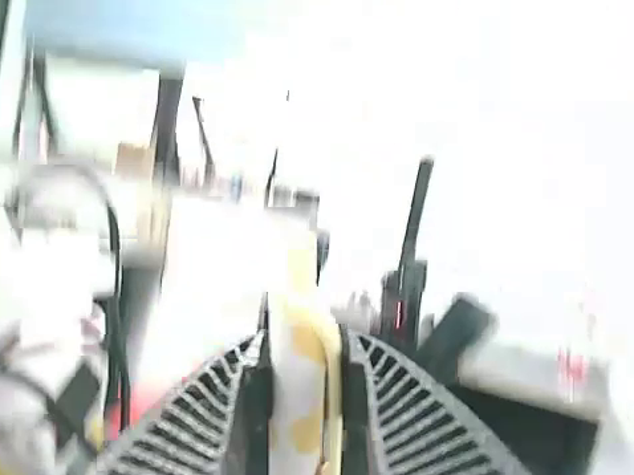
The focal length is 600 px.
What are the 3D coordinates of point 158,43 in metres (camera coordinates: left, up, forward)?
(0.583, 0.717, 2.259)

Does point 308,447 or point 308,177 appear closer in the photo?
point 308,447

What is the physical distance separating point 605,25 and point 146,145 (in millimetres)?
1564

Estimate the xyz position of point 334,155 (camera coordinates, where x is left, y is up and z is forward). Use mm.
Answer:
(-61, 278, 2043)

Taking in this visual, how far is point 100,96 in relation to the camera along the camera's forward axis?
224.2cm

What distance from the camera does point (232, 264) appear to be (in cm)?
214.4

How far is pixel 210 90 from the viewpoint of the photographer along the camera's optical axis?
219.1 cm

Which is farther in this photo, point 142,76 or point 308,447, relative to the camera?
point 142,76

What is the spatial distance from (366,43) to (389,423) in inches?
80.65

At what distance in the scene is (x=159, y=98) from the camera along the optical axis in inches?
87.17

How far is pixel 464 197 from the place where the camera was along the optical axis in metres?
1.895

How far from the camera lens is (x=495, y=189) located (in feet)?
6.102

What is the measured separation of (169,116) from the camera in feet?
7.242

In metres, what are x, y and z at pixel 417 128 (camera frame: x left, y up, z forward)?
(-0.328, 0.358, 1.953)

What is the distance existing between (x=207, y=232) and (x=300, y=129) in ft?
1.637

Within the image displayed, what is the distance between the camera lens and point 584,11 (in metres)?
1.762

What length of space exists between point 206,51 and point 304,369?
223.0cm

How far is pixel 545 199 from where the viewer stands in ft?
5.895

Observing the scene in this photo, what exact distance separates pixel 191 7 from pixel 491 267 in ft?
4.654

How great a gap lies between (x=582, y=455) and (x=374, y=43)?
4.603ft
